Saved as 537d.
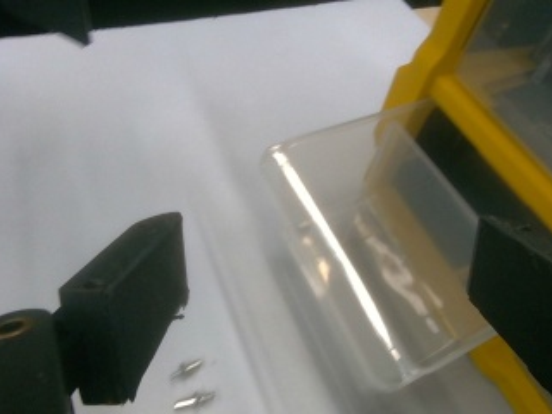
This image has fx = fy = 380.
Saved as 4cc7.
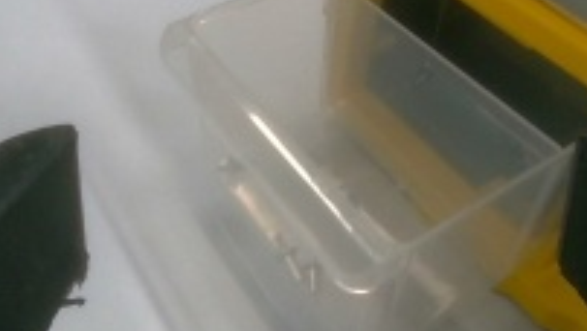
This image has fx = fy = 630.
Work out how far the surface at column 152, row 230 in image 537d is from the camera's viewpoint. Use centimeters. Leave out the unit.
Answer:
8.6
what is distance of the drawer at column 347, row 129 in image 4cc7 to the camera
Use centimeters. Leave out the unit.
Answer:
30.5
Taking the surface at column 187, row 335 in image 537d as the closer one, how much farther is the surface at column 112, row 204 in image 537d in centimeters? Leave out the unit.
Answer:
4.8
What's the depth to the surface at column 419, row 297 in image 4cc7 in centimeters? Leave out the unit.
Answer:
20.0
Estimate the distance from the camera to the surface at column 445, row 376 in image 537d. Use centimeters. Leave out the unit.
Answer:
22.4
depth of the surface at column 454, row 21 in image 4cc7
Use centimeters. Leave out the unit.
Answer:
25.8
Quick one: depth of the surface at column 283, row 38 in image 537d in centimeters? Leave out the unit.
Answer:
40.7
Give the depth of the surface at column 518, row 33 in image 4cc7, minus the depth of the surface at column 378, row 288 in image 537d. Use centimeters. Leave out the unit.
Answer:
-3.9
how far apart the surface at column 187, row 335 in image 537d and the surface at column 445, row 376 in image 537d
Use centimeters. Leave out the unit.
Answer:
16.0
